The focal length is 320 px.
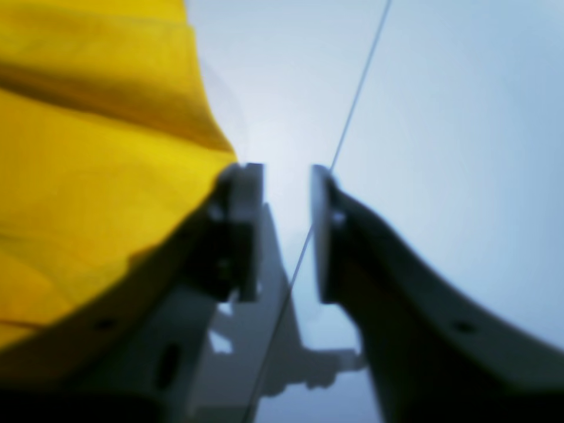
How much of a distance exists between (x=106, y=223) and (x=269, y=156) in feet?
0.310

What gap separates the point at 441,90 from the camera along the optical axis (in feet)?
0.736

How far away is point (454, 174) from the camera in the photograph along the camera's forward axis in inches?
8.63

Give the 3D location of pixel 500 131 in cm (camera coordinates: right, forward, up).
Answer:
(15.8, 23.1, 5.7)

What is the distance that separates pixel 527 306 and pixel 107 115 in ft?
0.958

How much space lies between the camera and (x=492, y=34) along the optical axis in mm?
238

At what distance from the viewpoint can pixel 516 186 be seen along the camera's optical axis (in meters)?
0.228

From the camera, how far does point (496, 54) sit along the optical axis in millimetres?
237

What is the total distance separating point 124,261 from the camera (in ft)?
0.512

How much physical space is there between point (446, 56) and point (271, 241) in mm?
183

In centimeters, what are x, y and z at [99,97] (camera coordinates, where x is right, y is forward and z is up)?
(-9.4, 16.5, 5.9)

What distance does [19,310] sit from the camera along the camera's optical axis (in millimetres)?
152

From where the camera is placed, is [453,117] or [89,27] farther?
[453,117]

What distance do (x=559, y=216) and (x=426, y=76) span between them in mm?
142

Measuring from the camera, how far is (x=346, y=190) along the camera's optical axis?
20.0 centimetres

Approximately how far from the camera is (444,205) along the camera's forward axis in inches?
8.46

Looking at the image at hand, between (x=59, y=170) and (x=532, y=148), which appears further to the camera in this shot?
(x=532, y=148)

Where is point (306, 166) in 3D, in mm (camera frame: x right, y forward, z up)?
(15, 197, 27)

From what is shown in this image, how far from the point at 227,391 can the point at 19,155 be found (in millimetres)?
165

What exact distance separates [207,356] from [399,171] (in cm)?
16.1
